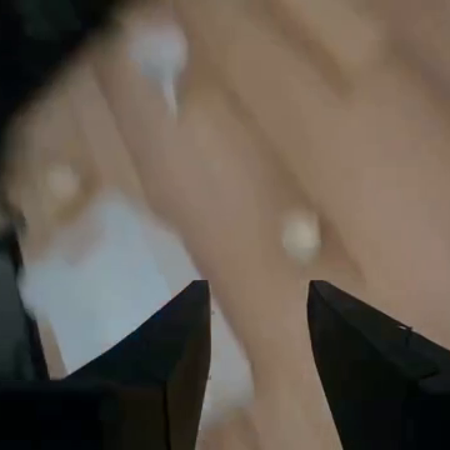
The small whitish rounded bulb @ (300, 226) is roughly 32mm across.
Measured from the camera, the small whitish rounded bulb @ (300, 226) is 338mm away.
